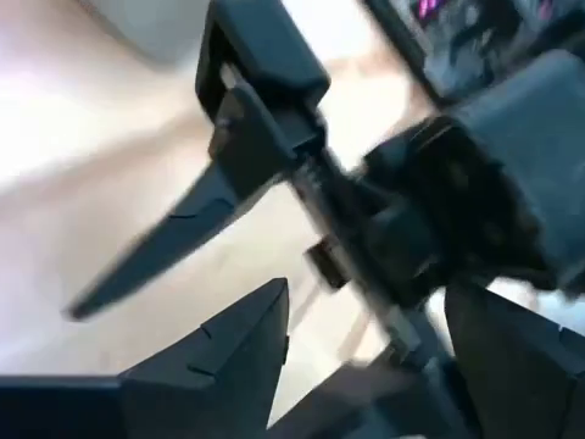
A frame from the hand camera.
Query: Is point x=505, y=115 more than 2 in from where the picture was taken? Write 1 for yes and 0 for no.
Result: 1
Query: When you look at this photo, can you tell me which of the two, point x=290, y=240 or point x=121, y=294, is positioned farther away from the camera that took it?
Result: Point x=290, y=240.
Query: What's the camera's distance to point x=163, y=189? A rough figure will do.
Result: Around 8 in.
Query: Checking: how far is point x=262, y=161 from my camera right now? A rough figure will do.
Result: Around 5 in.
